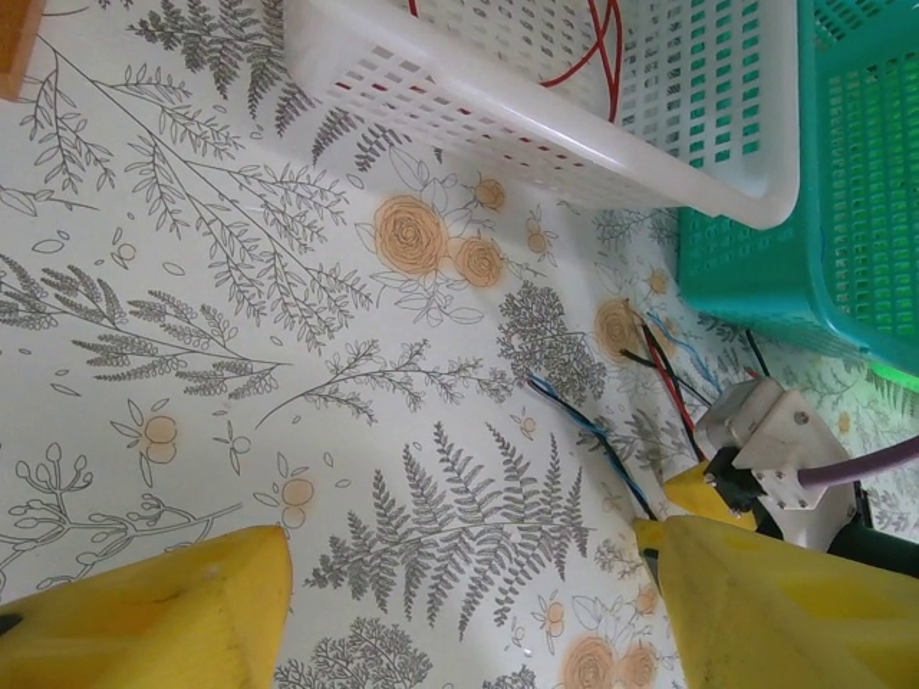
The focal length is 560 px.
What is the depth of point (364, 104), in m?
0.24
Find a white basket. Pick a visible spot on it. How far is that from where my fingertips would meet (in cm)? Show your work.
Where the fingertips would meet: pixel (475, 549), depth ≈ 9.4 cm
White basket: pixel (704, 135), depth ≈ 30.2 cm
Ahead = object depth - fingertip depth = 30.2 - 9.4 = 20.8 cm
Right of the fingertips ≈ 12.9 cm
Down from the fingertips ≈ -14.8 cm
Total distance = sqrt(ahead^2 + right^2 + down^2) = sqrt(20.8^2 + 12.9^2 + (-14.8)^2) = 28.6 cm
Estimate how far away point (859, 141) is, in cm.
49.2
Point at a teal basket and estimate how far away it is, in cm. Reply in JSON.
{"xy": [859, 257], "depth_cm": 47.1}
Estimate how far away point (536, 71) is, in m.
0.33
